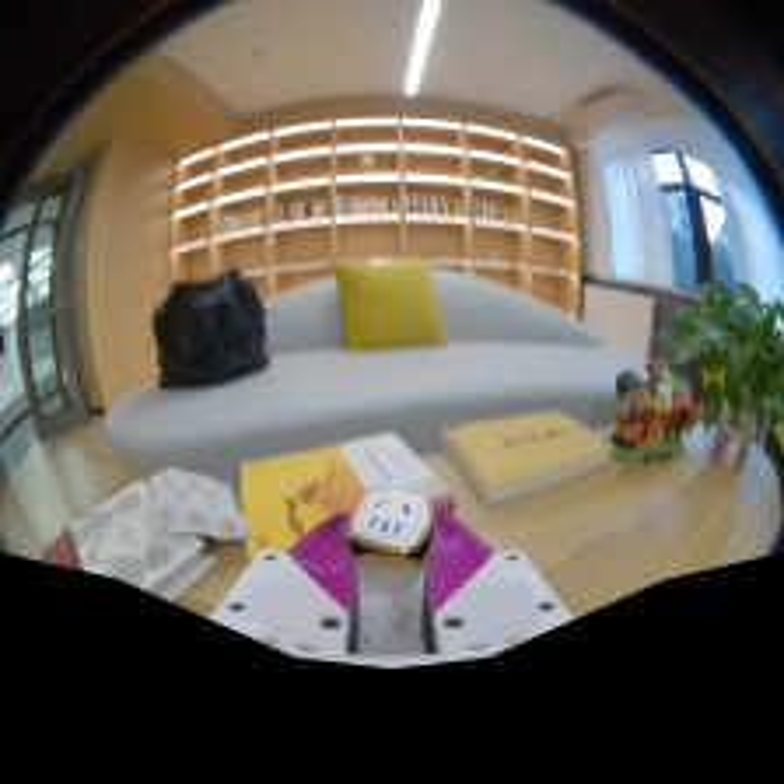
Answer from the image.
Between the black bag and the yellow-green cushion located at x=397, y=302, the nearer to the camera turns out to be the black bag.
The real width of the yellow-green cushion located at x=397, y=302 is roughly 0.361m.
